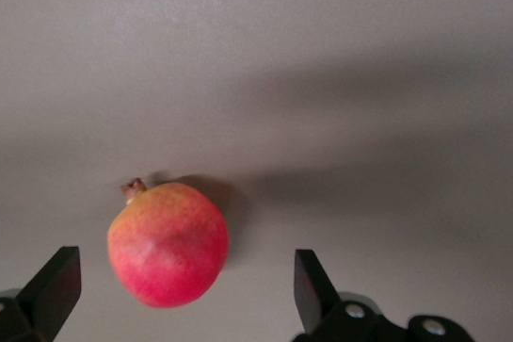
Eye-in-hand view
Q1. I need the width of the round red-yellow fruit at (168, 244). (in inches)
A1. About 3 inches across.

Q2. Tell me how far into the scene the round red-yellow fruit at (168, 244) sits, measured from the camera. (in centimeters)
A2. I'd say 21 centimeters.

